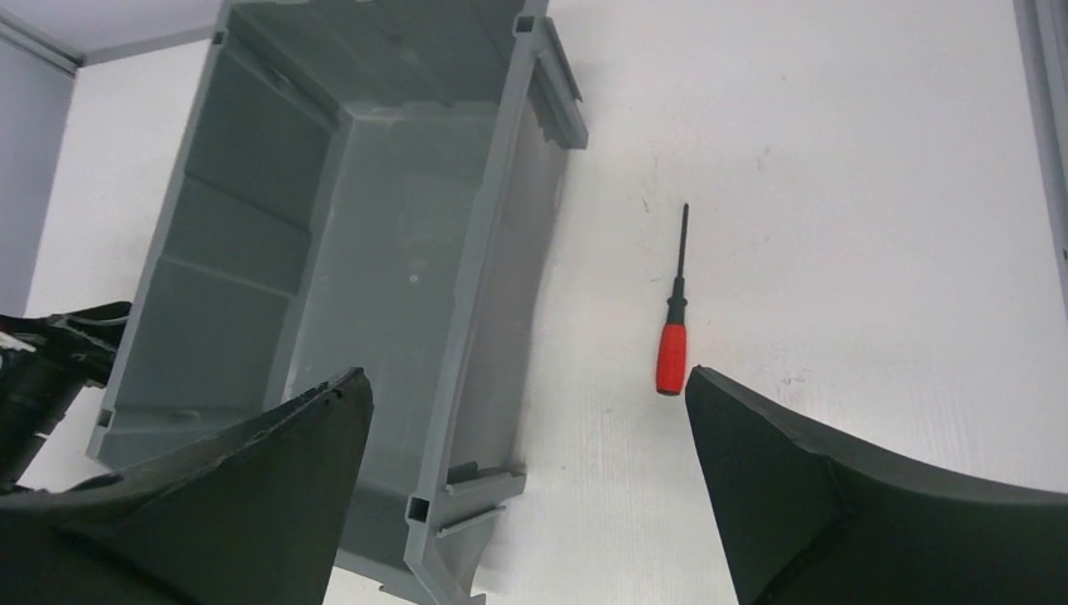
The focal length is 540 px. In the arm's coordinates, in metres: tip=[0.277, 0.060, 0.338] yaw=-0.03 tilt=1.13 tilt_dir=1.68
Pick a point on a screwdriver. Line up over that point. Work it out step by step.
Screwdriver: at (673, 337)
Going straight down, the gripper lands at: (644, 414)
Error right in the image ≈ 0.028 m
Error up in the image ≈ 0.061 m
Image right, in the arm's axes = (cos(yaw), sin(yaw)) = (cos(-0.03), sin(-0.03)) = (1.000, -0.030)
Image up, in the arm's axes = (-sin(yaw), cos(yaw)) = (0.030, 1.000)
Move = error right × image right + error up × image up = 0.028 × (1.000, -0.030) + 0.061 × (0.030, 1.000) = (0.030, 0.060) m
Goal = tip + move = (0.277, 0.060) + (0.030, 0.060) = (0.307, 0.120) m
Distance to move = √(0.030² + 0.060²) = 0.067 m
Lined up before moving (within 0.02 m)? 0.067 ≥ 0.02, so no
